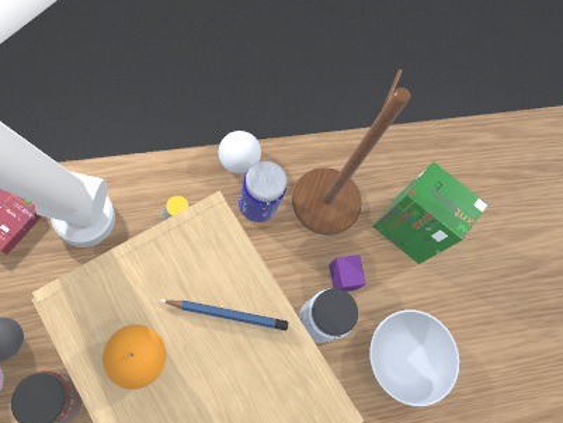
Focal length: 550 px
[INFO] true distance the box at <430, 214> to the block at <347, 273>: 6 in
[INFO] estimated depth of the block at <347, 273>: 32 in
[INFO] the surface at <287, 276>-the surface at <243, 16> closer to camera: The surface at <287, 276>
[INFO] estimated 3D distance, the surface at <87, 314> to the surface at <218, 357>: 6 in
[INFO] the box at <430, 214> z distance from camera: 29 in
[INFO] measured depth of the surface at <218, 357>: 23 in
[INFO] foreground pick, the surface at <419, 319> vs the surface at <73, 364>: The surface at <73, 364>
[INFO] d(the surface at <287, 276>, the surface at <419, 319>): 8 in
